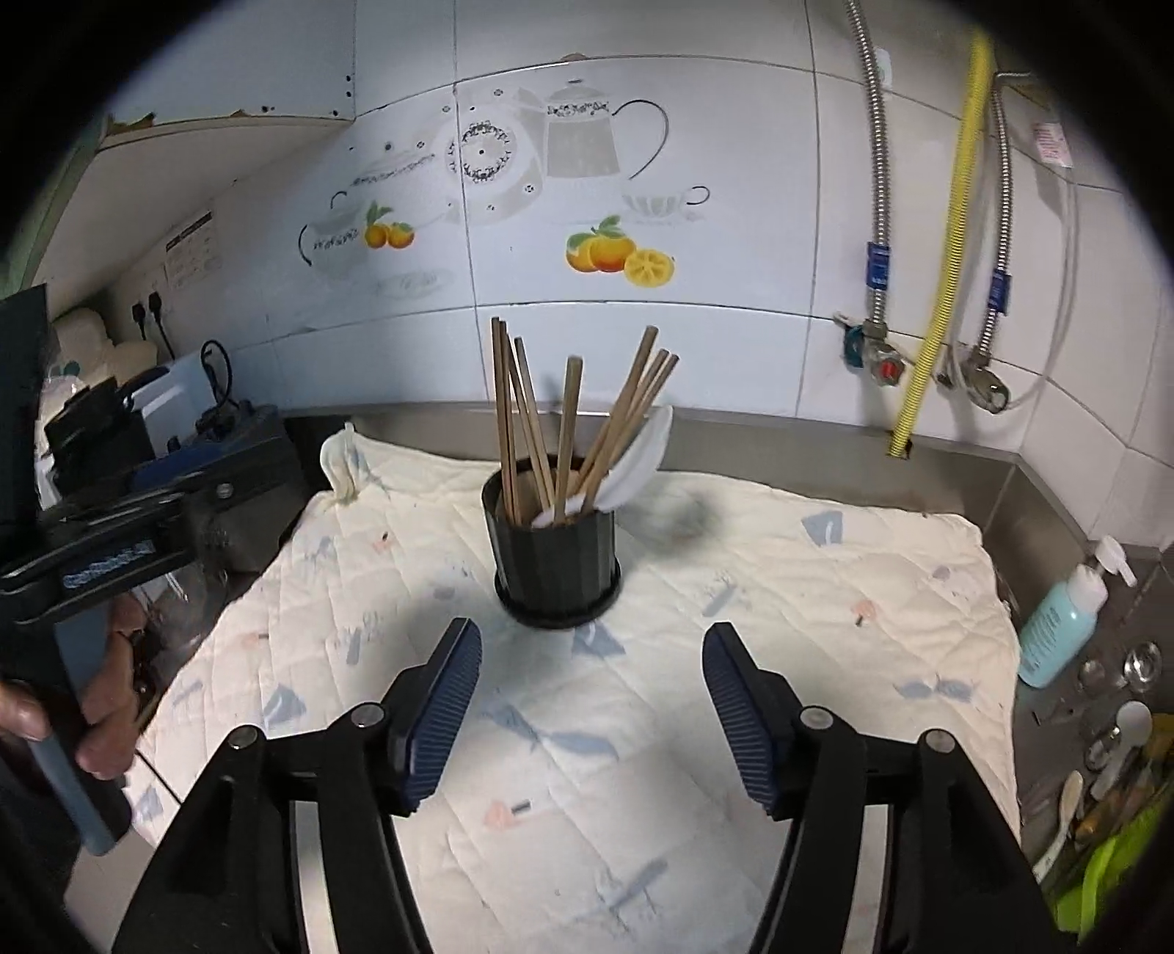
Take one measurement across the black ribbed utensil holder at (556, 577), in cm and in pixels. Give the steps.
Real size ≈ 9.5 cm
Edges: (494, 554), (614, 540)
Size in pixels = sqrt((614 - 494)^2 + (554 - 540)^2) = 121 px
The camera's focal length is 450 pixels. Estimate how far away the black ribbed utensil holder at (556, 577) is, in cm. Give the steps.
Distance = focal length * real size / size in pixels = 450 * 9.5 / 121 = 35.3 cm
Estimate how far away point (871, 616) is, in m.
0.34
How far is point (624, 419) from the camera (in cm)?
34.7
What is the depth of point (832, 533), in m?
0.41
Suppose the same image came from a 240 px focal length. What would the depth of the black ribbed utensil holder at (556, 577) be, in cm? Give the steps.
Distance = focal length * real size / size in pixels = 240 * 9.5 / 121 = 18.8 cm
